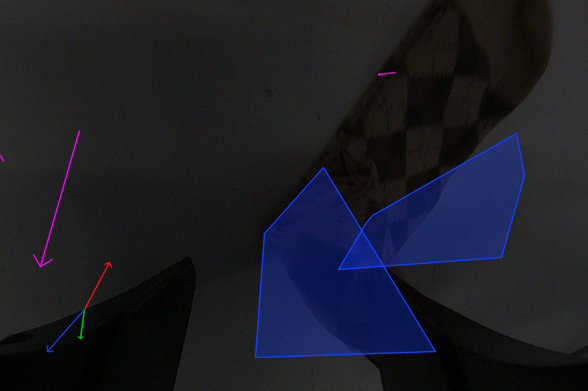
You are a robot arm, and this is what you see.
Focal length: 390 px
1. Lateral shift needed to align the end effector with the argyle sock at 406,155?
5.9 centimeters to the right, roughly.
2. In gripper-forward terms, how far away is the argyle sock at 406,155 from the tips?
Approximately 6.5 centimeters.
